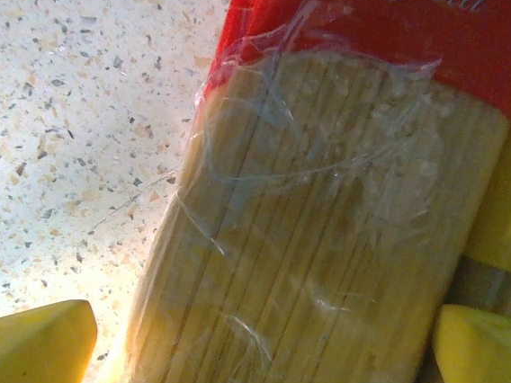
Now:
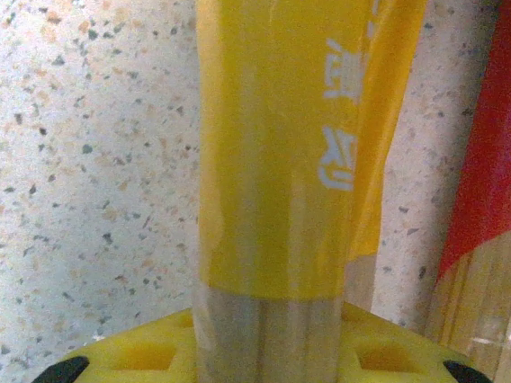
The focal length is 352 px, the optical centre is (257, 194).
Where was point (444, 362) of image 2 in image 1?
on the gripper
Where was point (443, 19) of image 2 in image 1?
out of view
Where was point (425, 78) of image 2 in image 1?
out of view
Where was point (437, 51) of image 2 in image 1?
out of view
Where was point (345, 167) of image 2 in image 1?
out of view
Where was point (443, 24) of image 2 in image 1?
out of view
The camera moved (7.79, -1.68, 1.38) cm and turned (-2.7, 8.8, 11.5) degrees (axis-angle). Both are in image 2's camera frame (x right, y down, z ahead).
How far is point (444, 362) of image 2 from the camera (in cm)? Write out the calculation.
Same point in image 1: it moves with the camera, so can't triangulate
Depth by eye: about 6.1 cm
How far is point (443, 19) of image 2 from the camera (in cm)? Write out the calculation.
Same point in image 1: out of view, so can't triangulate
Depth by eye: about 10.8 cm
